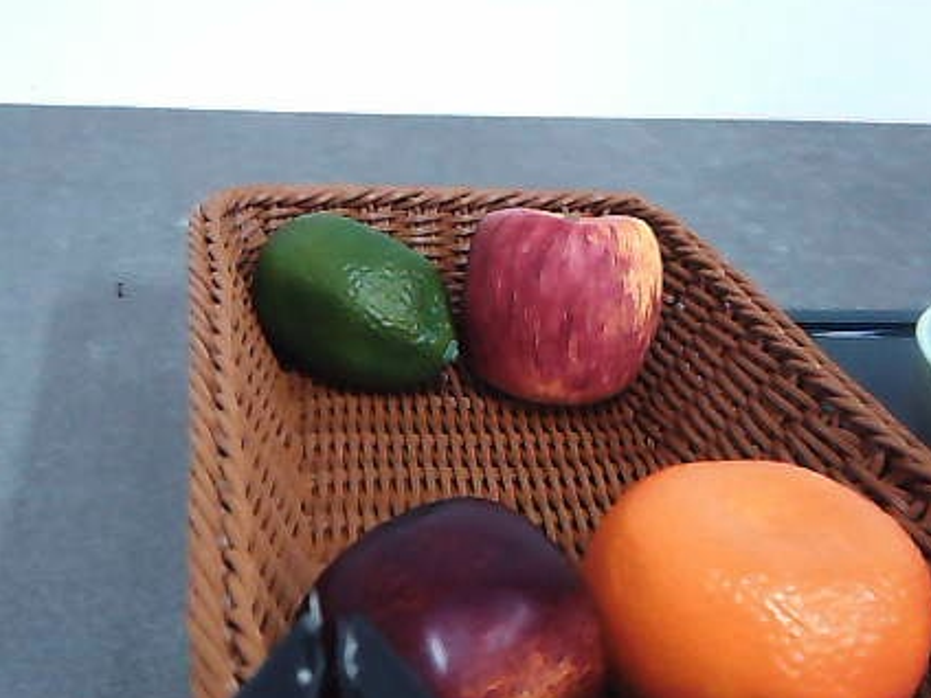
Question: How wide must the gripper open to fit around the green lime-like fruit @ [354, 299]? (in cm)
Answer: 7.9 centimeters.

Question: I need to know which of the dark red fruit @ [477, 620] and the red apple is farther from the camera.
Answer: The red apple.

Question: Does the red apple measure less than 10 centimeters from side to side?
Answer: Yes.

